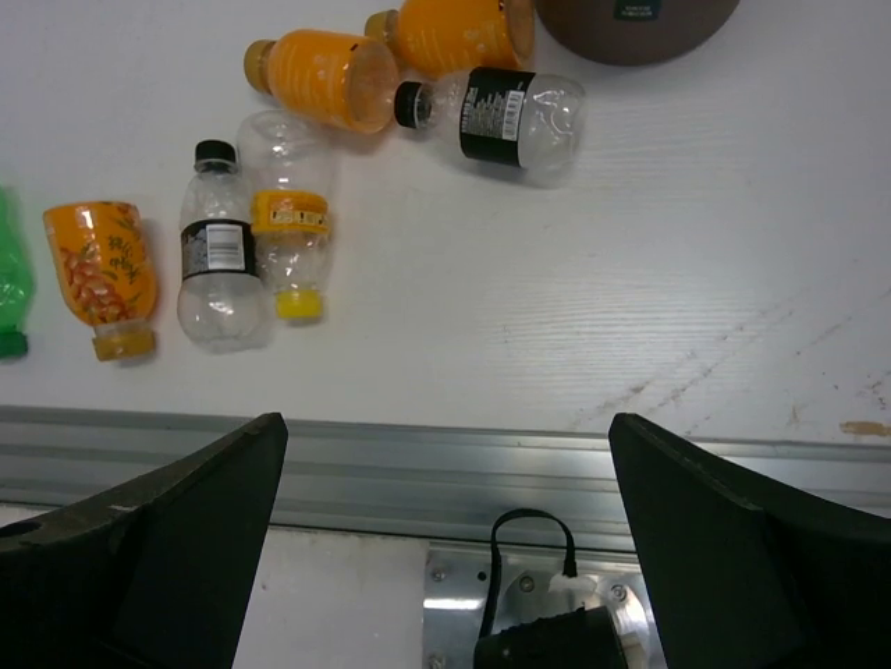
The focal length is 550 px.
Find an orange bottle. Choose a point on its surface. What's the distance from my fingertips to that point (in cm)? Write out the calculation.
Where the fingertips would meet: at (444, 424), depth ≈ 14.9 cm
Orange bottle: at (332, 77), depth ≈ 36.8 cm
Ahead = object depth − fingertip depth = 36.8 − 14.9 = 21.9 cm
Right of the fingertips ≈ -7.9 cm
Down from the fingertips ≈ -19.9 cm
Straight-line distance = √(ahead² + right² + down²) = √(21.9² + (-7.9)² + (-19.9)²) = 30.6 cm
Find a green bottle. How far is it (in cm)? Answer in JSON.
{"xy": [17, 282], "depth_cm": 47.0}
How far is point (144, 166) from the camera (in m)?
0.467
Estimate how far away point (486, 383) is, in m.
0.396
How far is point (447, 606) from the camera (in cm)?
35.8
